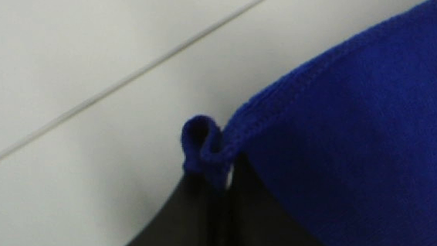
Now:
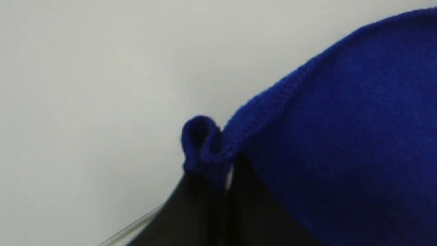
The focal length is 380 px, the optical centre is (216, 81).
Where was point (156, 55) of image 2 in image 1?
out of view
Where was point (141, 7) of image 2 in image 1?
out of view
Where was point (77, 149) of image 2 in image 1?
[22, 39]
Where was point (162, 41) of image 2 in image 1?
out of view
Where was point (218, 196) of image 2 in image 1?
on the gripper
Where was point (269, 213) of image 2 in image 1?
on the gripper
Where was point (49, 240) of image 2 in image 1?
[1, 122]
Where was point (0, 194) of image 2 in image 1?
out of view
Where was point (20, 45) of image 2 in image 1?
out of view
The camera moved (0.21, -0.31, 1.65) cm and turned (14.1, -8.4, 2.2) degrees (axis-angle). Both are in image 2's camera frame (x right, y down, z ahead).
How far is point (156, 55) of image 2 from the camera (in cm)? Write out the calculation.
In image 1: out of view, so can't triangulate
Depth by eye ~ 28.1 cm
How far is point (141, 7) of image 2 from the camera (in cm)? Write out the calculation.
In image 1: out of view, so can't triangulate
Depth by eye ~ 31.3 cm
